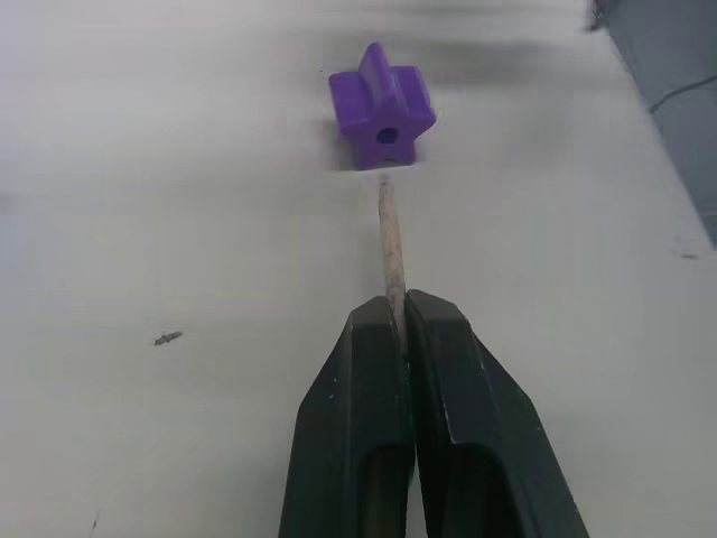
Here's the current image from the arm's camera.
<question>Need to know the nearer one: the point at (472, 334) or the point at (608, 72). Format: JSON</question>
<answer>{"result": "point at (472, 334)"}</answer>
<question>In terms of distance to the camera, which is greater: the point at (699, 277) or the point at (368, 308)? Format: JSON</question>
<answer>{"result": "point at (699, 277)"}</answer>
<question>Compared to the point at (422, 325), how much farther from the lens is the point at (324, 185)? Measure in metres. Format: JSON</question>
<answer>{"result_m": 0.078}</answer>
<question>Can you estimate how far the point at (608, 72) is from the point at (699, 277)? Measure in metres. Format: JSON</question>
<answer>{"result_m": 0.102}</answer>
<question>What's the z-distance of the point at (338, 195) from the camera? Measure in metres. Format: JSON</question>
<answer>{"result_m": 0.150}</answer>
